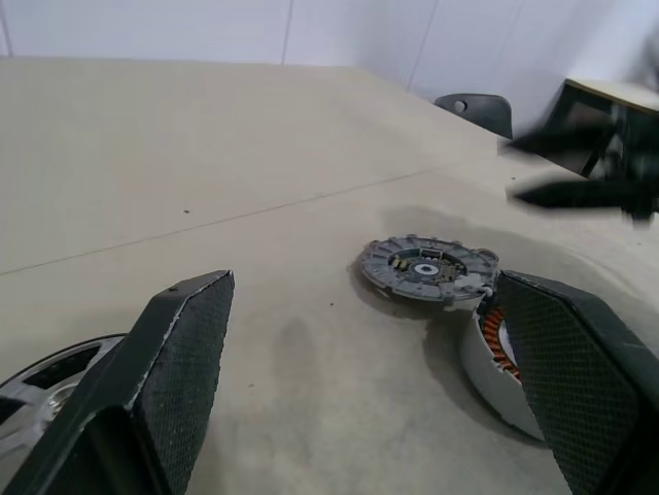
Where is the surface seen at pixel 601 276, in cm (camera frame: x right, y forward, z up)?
(22.4, 33.2, -2.3)

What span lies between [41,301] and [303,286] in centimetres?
13.5

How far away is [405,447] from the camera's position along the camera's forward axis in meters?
0.18

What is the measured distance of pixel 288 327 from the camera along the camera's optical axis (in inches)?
8.61

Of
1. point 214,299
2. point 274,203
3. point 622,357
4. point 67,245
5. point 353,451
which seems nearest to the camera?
point 622,357

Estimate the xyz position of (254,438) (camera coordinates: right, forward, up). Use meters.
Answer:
(-0.030, 0.165, -0.077)

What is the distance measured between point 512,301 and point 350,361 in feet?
0.41

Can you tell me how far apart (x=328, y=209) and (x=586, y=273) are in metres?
0.22

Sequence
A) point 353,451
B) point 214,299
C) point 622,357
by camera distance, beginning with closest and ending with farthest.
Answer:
point 622,357 < point 214,299 < point 353,451

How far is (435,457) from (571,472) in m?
0.12

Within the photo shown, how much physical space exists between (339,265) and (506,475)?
0.486 feet

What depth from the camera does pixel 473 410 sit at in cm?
19.7

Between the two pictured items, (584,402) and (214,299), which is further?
(214,299)

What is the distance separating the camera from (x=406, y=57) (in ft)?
2.82

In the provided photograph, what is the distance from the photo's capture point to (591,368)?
6.7 cm

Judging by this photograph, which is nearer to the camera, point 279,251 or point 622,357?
point 622,357

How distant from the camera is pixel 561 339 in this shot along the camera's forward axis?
2.96 inches

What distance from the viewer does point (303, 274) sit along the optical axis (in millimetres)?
256

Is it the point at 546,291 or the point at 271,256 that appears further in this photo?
the point at 271,256

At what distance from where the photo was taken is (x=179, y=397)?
6.9 cm

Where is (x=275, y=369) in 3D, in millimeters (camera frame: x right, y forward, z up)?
(-25, 194, -57)

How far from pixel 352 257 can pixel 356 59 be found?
64.1 cm

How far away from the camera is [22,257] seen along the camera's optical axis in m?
0.22
